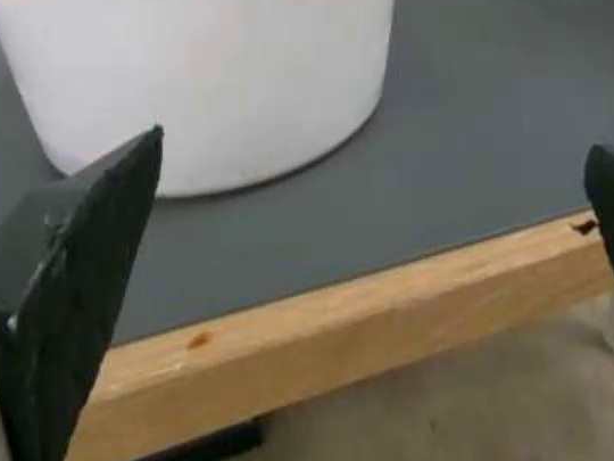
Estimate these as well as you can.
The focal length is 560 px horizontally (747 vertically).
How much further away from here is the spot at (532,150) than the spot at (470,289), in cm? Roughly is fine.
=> Around 6 centimetres deeper.
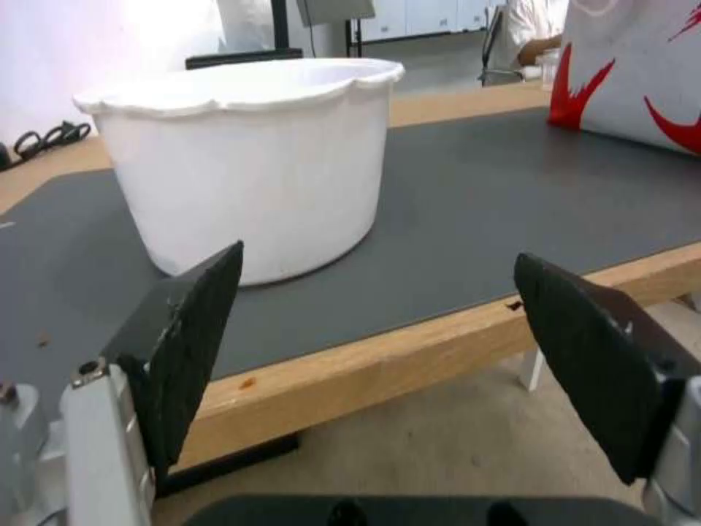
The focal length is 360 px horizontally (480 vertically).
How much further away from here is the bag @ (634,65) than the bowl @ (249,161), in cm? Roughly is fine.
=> Around 19 centimetres deeper.
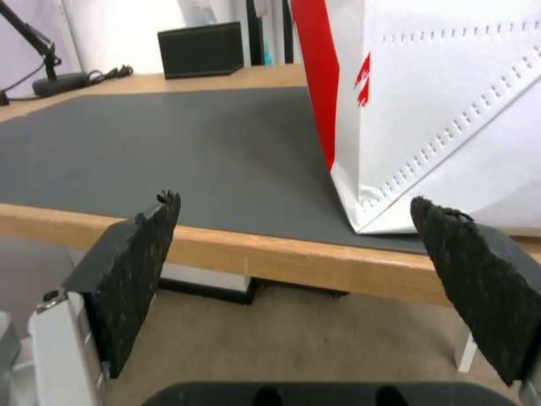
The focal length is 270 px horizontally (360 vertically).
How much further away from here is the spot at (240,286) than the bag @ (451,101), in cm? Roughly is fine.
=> Around 103 centimetres deeper.
